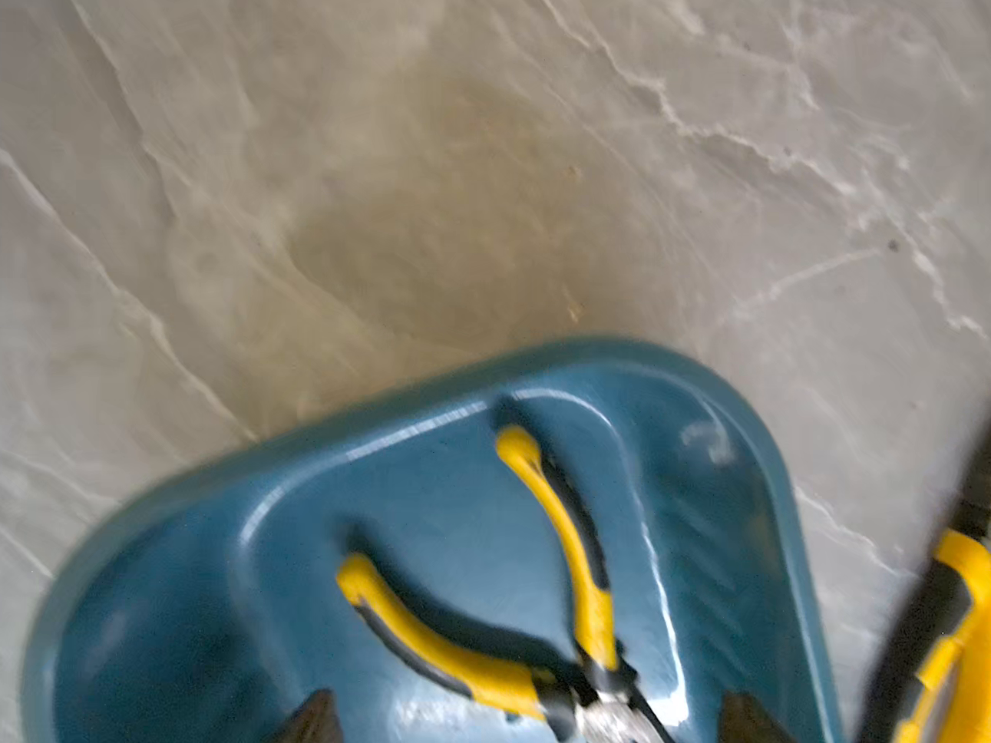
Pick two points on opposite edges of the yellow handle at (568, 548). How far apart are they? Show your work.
Physical size ≈ 8.8 cm
Edges: (518, 427), (618, 666)
Apparent size = √((618 - 518)² + (666 - 427)²) = 259 px
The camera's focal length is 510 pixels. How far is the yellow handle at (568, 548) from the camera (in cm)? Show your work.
Depth = focal length · physical size / apparent size = 510 · 8.8 / 259 = 17.3 cm
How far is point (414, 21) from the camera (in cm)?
14.4
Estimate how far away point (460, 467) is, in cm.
16.5
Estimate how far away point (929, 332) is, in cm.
18.9
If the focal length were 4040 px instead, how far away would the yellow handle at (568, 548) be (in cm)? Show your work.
Depth = focal length · physical size / apparent size = 4040 · 8.8 / 259 = 137.3 cm
